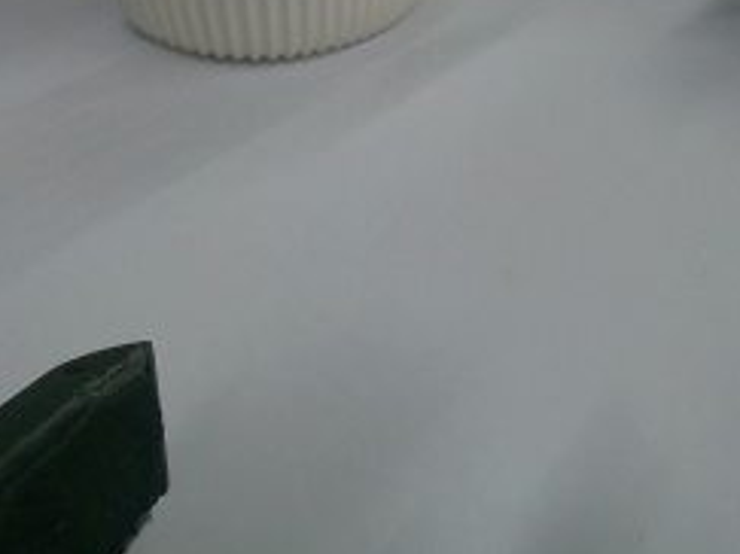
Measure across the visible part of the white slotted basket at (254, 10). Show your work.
Actual span ≈ 12.5 cm
Edges: (123, 9), (412, 9)
Span in the image = 412 - 123 = 289 px
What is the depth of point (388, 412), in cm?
16.6
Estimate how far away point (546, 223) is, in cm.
22.1
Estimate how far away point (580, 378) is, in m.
0.18
